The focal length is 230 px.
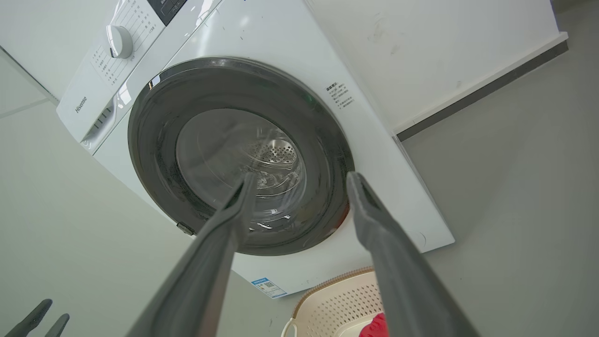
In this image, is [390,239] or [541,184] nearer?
[390,239]

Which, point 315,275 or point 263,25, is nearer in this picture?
point 263,25

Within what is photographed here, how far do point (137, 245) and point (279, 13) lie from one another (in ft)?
4.171

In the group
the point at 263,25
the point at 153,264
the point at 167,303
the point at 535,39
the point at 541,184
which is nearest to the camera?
the point at 167,303

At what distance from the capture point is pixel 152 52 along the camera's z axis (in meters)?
0.411

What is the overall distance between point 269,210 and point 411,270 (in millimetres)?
568

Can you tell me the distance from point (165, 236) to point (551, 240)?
153.5cm

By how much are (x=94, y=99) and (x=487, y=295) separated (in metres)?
0.929

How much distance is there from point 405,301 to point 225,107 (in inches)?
16.76

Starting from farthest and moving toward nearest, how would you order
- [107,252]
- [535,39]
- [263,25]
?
1. [107,252]
2. [535,39]
3. [263,25]

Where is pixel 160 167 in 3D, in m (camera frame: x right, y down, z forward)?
(-0.312, 0.001, 0.522)

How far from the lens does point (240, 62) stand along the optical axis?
0.359 m

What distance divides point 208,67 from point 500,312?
0.705m

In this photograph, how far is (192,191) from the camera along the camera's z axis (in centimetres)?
58.4

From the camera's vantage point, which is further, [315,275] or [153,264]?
[153,264]

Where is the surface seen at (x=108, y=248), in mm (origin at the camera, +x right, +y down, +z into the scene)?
(-869, 373, 1035)

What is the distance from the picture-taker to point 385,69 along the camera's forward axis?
90.2cm

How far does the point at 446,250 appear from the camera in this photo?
589mm

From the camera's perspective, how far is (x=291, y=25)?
1.169ft

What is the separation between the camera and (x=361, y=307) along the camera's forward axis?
57.7 centimetres

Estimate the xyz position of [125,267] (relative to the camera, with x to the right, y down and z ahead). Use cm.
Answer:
(-80.3, 46.9, 105.3)

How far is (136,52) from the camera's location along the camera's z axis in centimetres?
41.7

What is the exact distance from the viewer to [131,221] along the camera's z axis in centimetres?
117.3
